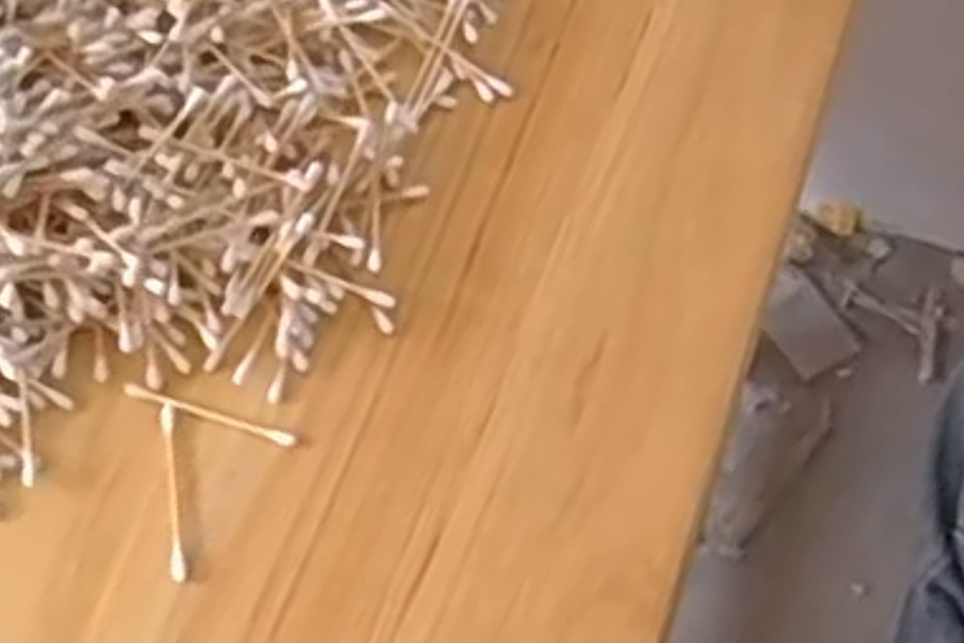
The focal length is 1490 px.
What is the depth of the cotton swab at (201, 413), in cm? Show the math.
Endpoints: (127, 392), (298, 443)
Actual size ≈ 6.6 cm
Apparent size = sqrt((298 - 127)^2 + (443 - 392)^2) = 178 px
Depth = focal length * actual size / apparent size = 1490 * 6.6 / 178 = 55.2 cm
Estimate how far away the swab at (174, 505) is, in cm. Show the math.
Endpoints: (171, 407), (181, 585)
Actual size ≈ 6.4 cm
Apparent size = sqrt((181 - 171)^2 + (585 - 407)^2) = 178 px
Depth = focal length * actual size / apparent size = 1490 * 6.4 / 178 = 53.6 cm
